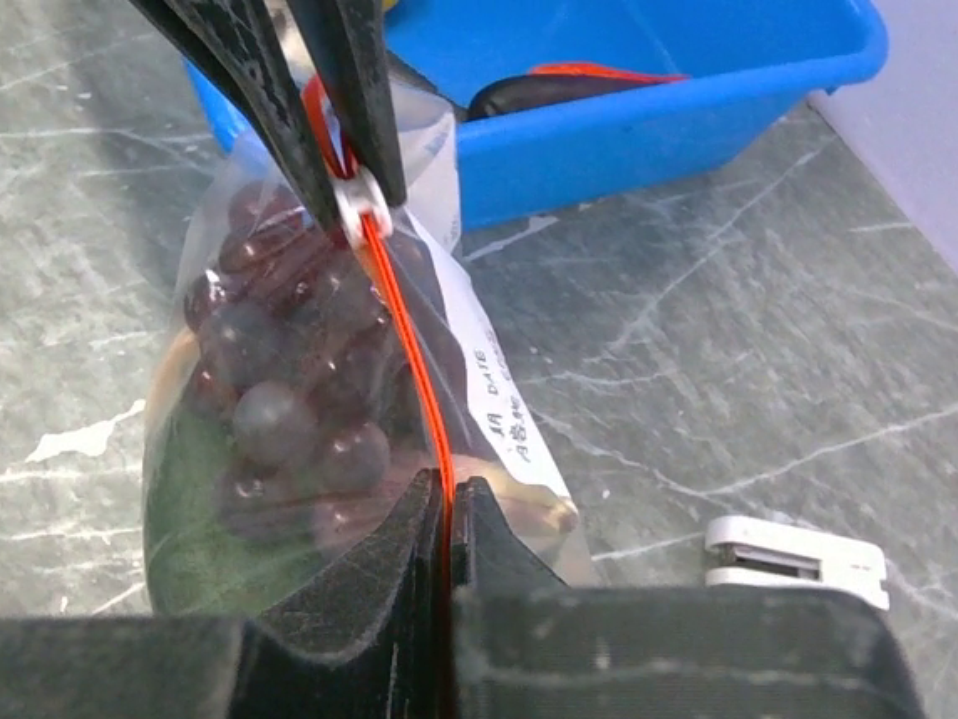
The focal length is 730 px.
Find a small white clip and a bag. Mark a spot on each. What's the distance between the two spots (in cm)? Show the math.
Small white clip: at (772, 553), depth ≈ 39.5 cm
Bag: at (288, 451), depth ≈ 17.6 cm
Offset across the image ≈ 21.8 cm
Depth offset = 39.5 - 17.6 = 21.9 cm
Straight-line distance = sqrt(offset across the image^2 + depth offset^2) = sqrt(21.8^2 + 21.9^2) = 30.9 cm
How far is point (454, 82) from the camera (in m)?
0.489
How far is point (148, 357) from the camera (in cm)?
37.2
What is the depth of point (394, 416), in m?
0.172
